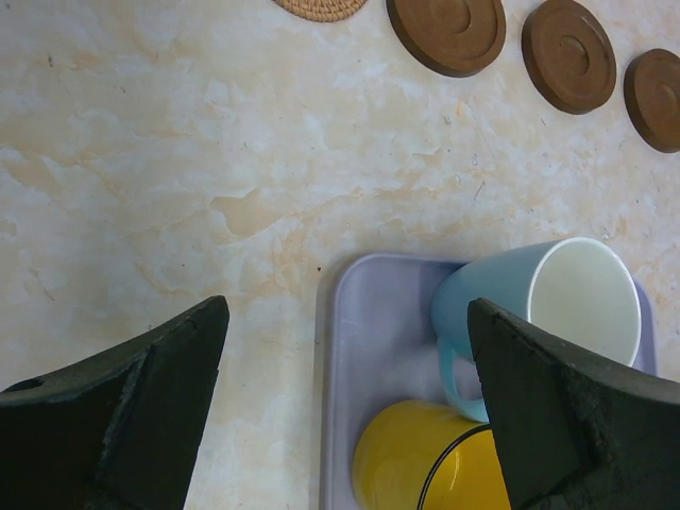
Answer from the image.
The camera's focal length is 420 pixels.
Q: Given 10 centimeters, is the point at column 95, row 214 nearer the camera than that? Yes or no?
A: no
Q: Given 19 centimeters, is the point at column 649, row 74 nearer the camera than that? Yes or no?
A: no
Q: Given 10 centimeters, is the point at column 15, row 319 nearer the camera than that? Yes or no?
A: no
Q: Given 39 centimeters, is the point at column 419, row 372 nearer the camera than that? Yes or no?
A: yes
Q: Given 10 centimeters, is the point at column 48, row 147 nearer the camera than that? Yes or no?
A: no
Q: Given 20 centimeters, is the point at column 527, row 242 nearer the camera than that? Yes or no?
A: no
